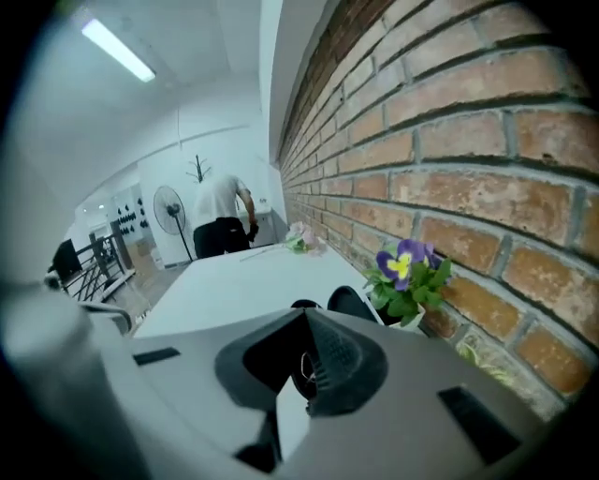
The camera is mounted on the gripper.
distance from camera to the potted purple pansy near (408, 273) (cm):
12
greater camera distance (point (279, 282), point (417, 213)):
point (279, 282)
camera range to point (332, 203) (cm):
46
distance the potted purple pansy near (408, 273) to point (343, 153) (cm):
33
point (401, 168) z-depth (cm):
18
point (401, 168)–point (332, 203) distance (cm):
29
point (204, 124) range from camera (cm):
165
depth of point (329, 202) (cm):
48
